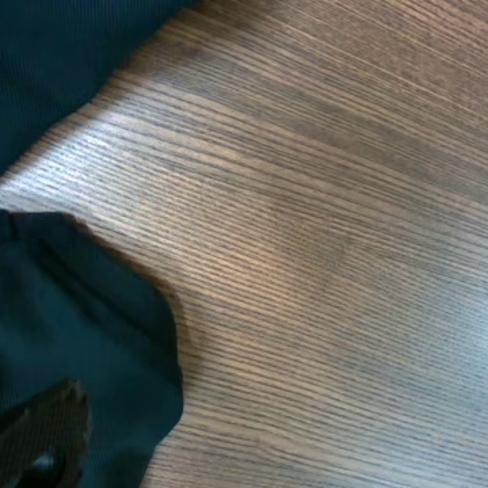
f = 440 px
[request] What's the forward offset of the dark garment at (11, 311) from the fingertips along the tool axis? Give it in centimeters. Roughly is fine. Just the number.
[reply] 4
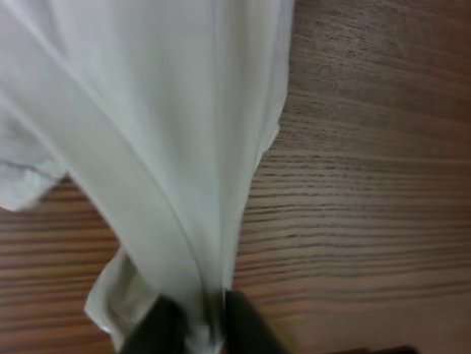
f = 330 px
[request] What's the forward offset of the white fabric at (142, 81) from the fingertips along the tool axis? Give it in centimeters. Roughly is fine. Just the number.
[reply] 7
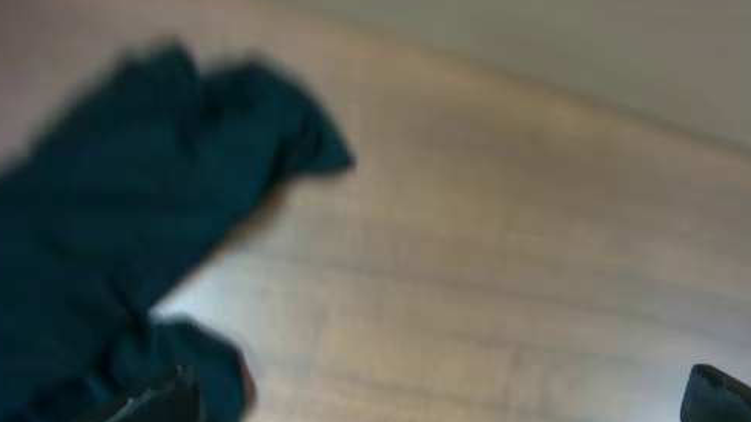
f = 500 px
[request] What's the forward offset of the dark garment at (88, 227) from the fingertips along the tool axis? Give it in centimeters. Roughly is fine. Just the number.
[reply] 26
